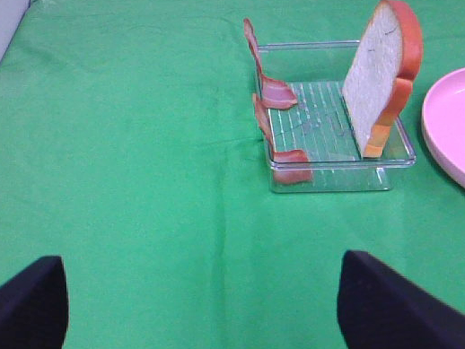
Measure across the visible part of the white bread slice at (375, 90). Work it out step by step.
Physical span ~ 13.9 cm
Endpoints: (356, 140), (409, 7)
Span in pixels = sqrt((409 - 356)**2 + (140 - 7)**2) = 143 px
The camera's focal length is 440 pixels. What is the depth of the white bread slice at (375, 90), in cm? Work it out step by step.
Distance from the camera = focal length * physical span / span in pixels = 440 * 13.9 / 143 = 42.8 cm
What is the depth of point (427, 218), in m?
0.419
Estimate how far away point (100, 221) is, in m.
0.428
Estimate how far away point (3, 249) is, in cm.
41.1
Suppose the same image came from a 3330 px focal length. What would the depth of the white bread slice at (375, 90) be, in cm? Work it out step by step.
Distance from the camera = focal length * physical span / span in pixels = 3330 * 13.9 / 143 = 323.7 cm
